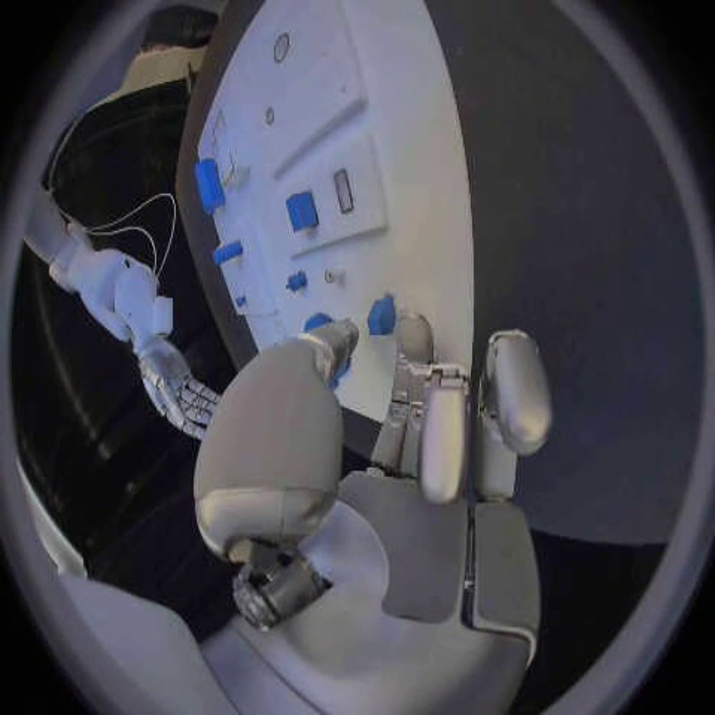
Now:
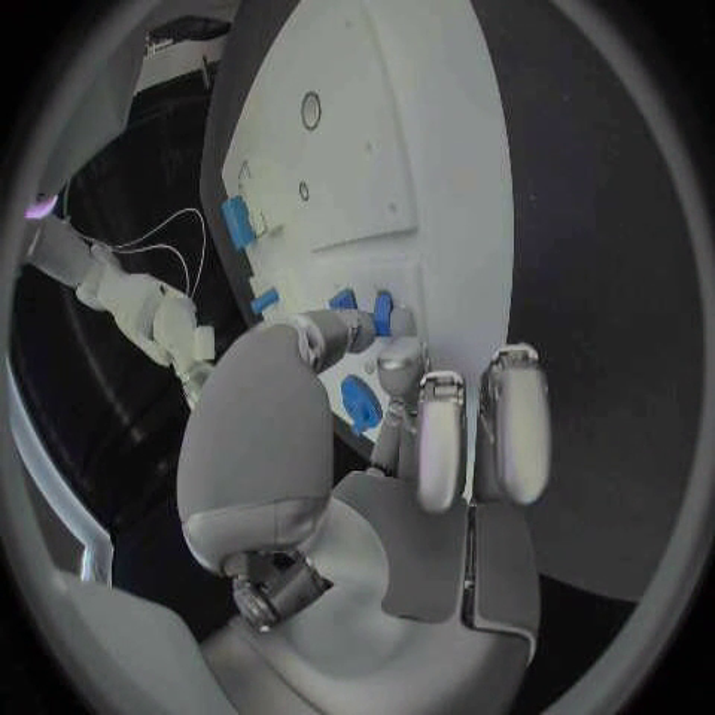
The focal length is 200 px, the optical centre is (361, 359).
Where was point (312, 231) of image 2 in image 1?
[274, 152]
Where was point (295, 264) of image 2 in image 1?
[259, 203]
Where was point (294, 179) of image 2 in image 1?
[262, 109]
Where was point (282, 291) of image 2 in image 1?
[246, 241]
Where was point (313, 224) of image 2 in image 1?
[276, 144]
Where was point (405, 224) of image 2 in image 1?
[356, 98]
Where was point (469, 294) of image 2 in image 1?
[423, 143]
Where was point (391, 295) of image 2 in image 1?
[346, 174]
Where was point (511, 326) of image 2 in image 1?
[471, 161]
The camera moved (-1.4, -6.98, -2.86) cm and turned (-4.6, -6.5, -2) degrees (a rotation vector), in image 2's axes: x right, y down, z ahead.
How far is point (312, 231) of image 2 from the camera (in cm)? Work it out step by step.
In image 1: (274, 152)
Lens distortion: too large to triangulate
Depth ≈ 15.3 cm
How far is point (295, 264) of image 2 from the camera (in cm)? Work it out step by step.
In image 1: (259, 203)
Lens distortion: too large to triangulate
Depth ≈ 20.5 cm
